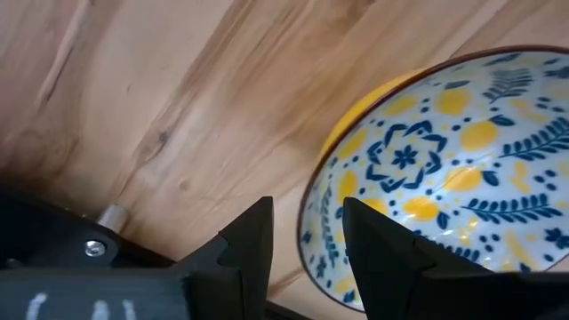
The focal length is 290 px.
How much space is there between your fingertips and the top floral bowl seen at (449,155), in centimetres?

7.3 centimetres

